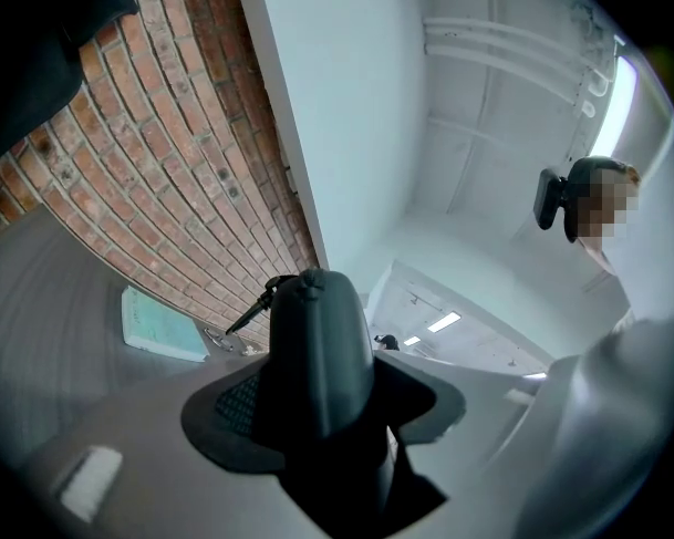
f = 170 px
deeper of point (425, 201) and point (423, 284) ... Point (425, 201).
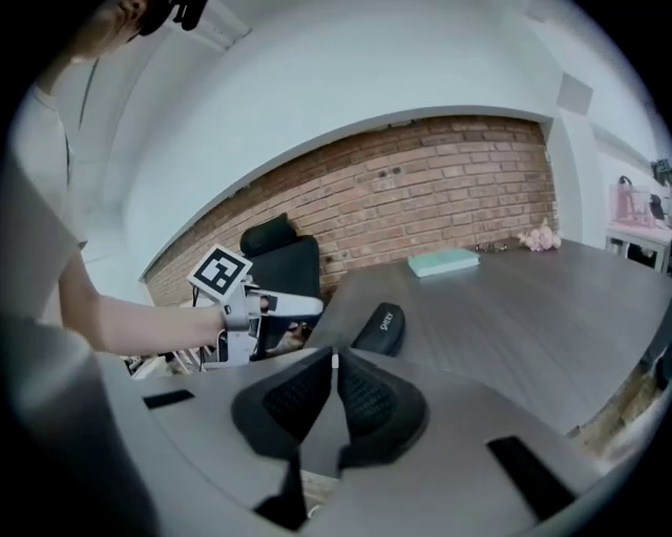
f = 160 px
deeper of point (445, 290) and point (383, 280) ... Point (383, 280).
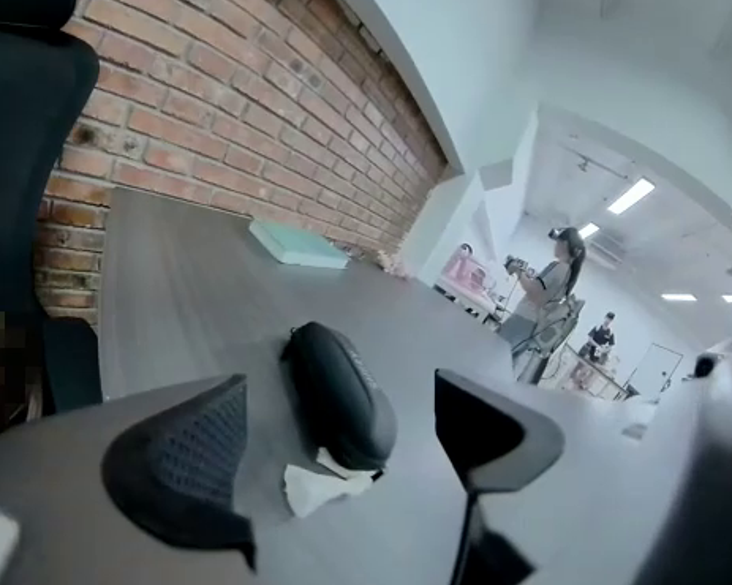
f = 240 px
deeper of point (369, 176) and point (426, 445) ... Point (369, 176).
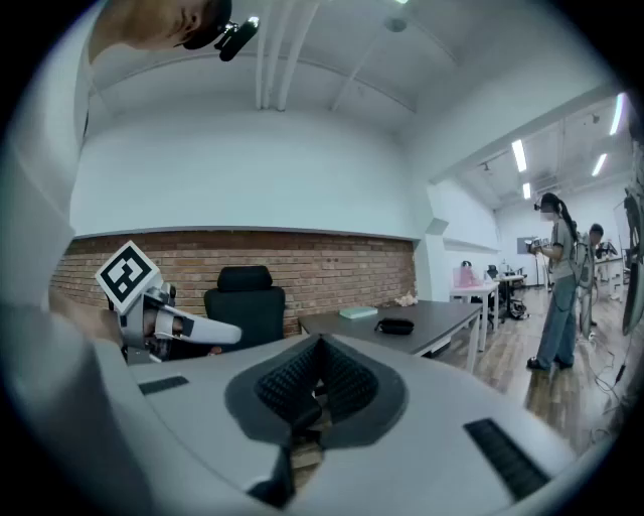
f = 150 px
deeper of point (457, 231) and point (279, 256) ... Point (457, 231).
